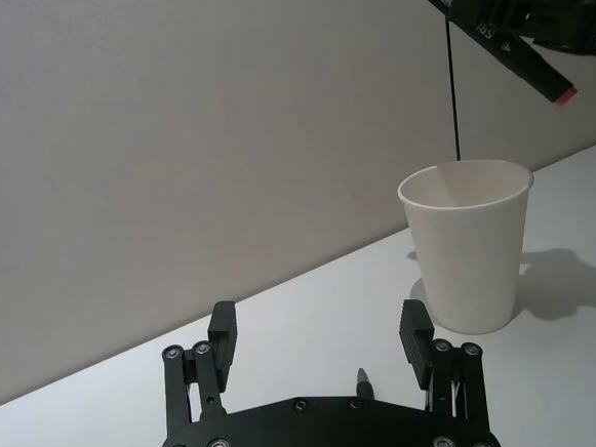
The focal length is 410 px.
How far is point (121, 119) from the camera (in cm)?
33.2
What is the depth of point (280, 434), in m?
0.102
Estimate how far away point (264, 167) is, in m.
0.395
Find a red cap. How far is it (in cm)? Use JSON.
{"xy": [568, 94], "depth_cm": 23.1}
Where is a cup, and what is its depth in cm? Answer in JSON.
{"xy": [477, 290], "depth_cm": 28.0}
